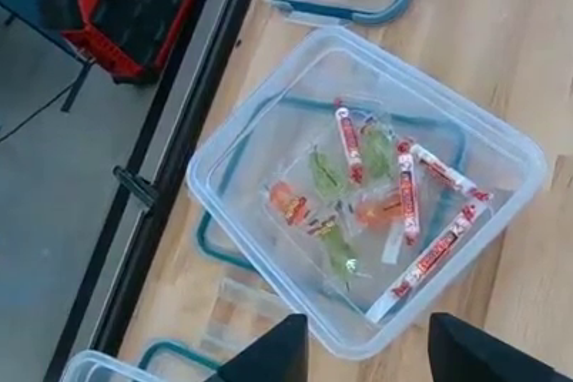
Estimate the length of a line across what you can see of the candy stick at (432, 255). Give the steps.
True size ≈ 12.0 cm
Endpoints: (372, 320), (481, 203)
Size in pixels = sqrt((481 - 372)^2 + (320 - 203)^2) = 160 px
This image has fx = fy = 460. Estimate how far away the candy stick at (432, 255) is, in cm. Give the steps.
Depth = focal length * true size / size in pixels = 460 * 12.0 / 160 = 34.5 cm
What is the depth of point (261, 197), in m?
0.431
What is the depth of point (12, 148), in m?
1.966
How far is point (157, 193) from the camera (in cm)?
48.1
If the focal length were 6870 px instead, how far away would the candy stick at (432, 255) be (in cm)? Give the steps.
Depth = focal length * true size / size in pixels = 6870 * 12.0 / 160 = 515.2 cm
